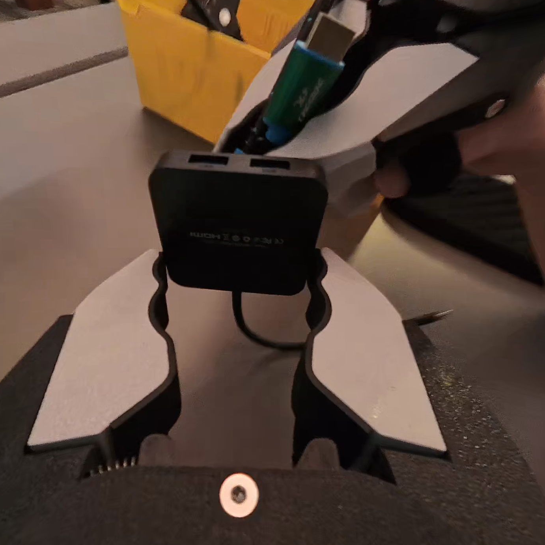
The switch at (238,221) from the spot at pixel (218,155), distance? Roughly 2.3 cm.
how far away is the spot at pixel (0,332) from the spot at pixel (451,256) Roughly 34.8 cm.
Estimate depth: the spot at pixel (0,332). Roughly 17.2 cm.
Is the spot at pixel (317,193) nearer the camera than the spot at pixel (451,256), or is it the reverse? The spot at pixel (317,193).
